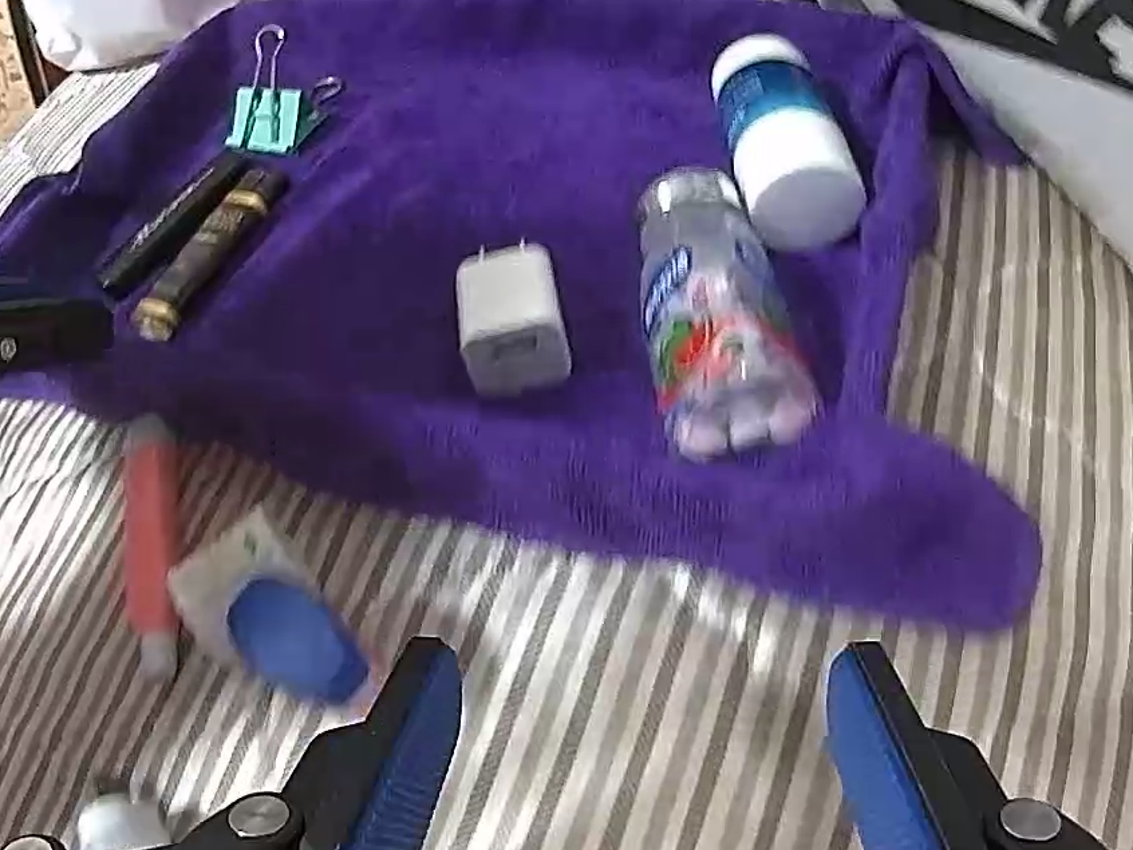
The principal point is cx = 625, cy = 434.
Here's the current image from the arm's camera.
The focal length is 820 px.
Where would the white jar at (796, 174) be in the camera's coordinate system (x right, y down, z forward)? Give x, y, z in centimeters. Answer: (4.2, -7.6, 22.0)
